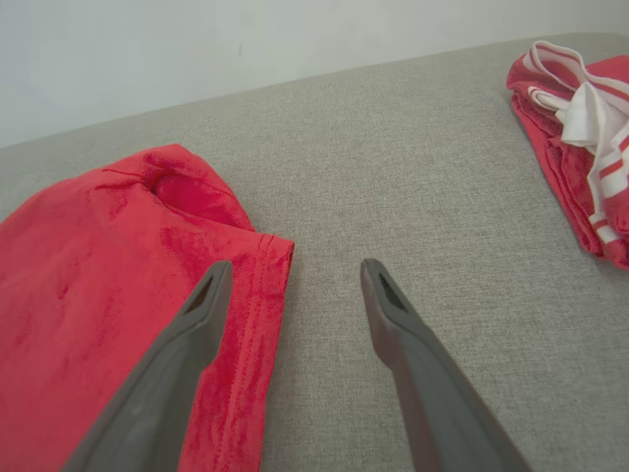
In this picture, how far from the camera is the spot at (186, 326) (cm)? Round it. The depth is 8 cm.
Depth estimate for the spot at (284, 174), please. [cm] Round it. Approximately 25 cm.
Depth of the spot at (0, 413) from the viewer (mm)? It's roughly 138 mm from the lens.
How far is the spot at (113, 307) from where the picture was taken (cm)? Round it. Looks like 16 cm.
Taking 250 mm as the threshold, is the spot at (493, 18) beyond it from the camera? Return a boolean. true
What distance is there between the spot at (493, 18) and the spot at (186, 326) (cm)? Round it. roughly 63 cm
